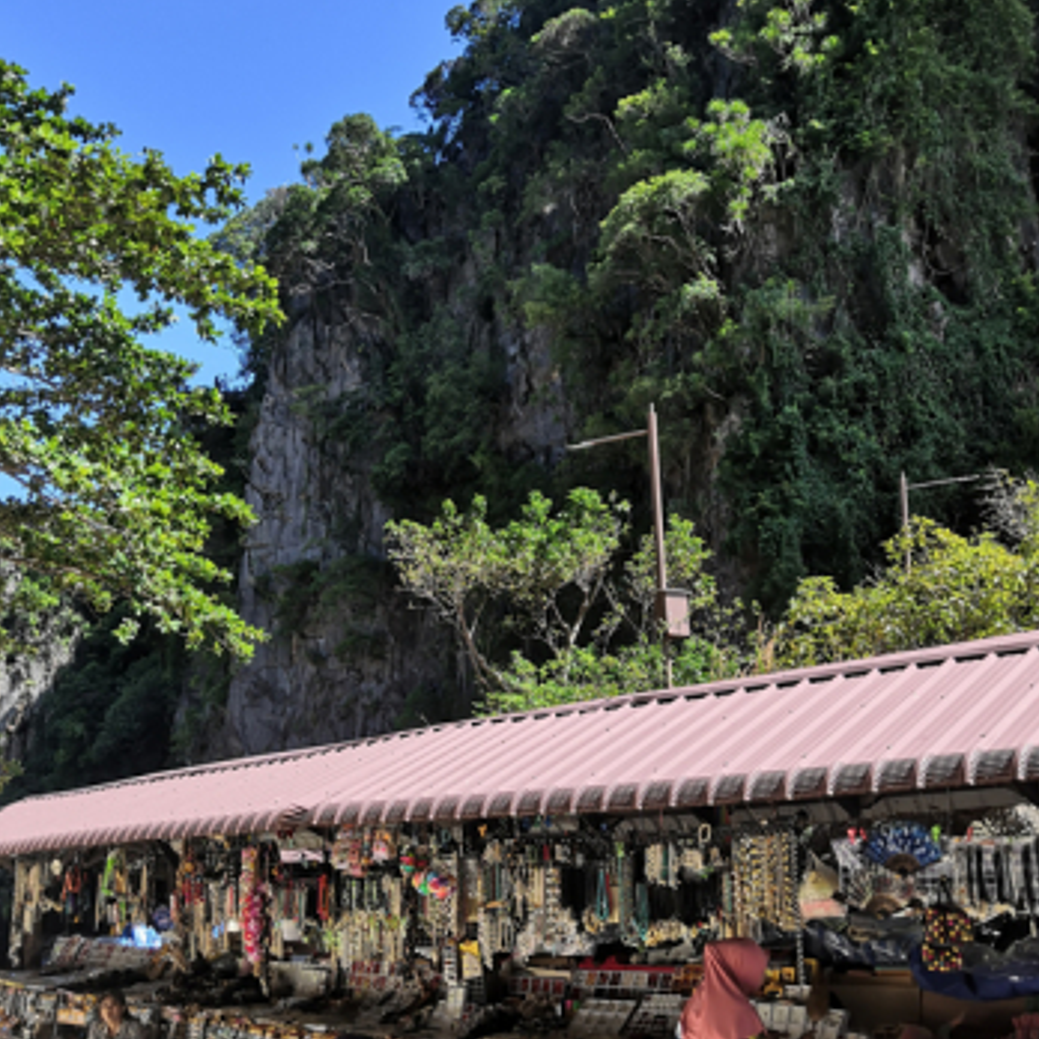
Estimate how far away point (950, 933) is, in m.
7.121
